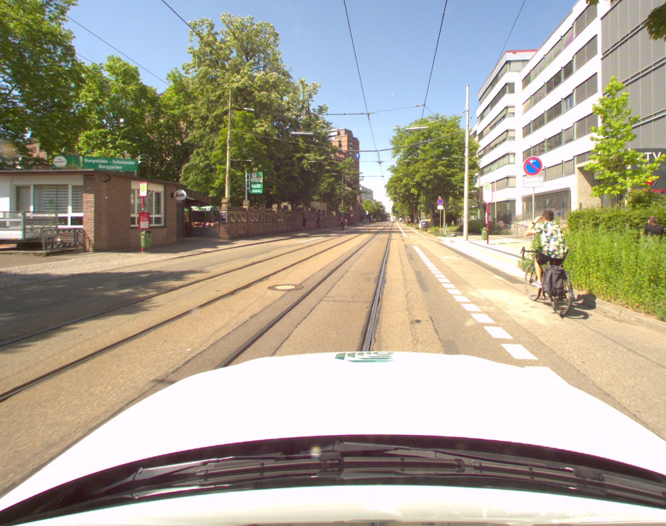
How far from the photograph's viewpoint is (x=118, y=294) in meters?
7.71

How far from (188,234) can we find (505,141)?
133ft

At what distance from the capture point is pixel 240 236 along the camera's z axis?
26936 millimetres

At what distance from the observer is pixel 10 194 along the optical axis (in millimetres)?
16411

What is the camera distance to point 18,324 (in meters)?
5.71

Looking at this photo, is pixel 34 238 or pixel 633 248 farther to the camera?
pixel 34 238

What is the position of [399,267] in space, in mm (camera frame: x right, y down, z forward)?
(2070, 116, 10951)

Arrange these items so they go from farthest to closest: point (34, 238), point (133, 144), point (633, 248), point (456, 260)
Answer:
point (133, 144) → point (34, 238) → point (456, 260) → point (633, 248)

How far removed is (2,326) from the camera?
5.60 metres

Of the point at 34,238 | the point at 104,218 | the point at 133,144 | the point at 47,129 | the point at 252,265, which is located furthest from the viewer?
the point at 133,144

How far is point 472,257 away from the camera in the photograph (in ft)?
47.5

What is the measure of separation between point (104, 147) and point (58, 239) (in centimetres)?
3541

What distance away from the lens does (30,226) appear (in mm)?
14726

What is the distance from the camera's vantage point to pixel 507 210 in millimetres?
46138

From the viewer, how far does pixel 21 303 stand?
703 cm

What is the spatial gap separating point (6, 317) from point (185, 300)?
246 cm

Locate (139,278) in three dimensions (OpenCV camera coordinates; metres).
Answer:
(-4.77, 0.32, 9.51)

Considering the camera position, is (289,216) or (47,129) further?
(289,216)

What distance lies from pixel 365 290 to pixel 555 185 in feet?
119

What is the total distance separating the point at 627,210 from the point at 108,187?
2106cm

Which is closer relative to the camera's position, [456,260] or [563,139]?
[456,260]

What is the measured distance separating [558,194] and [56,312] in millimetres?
39656

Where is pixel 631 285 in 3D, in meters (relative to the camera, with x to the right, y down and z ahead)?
(5.13, 0.38, 5.90)
